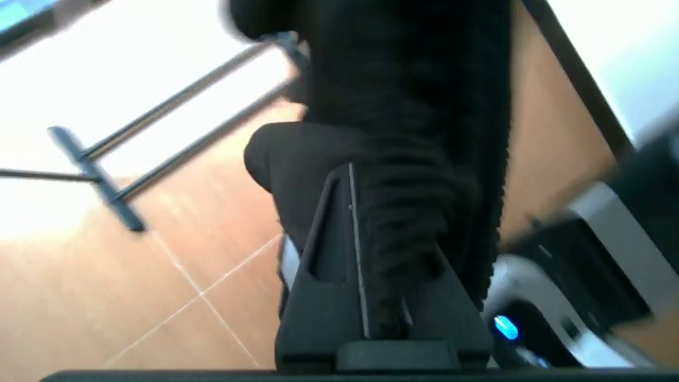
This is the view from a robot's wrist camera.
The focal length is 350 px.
the surface at (563, 133) or the surface at (218, 80) nearer to camera -> the surface at (218, 80)
How far does the surface at (34, 111) lie from the point of view of this shot? -> 106.1cm
What depth would a depth sensor at the camera report for the surface at (274, 62)? -> 119.7cm
distance from the surface at (218, 80) to the surface at (563, 133)? -> 135.3cm
How far does the surface at (238, 170) sit from the surface at (274, 62)? -> 39.4cm
The surface at (34, 111) is how far from the surface at (171, 347)? -> 84.9cm
At what distance from the camera does the surface at (171, 347) appear? -> 111.5cm
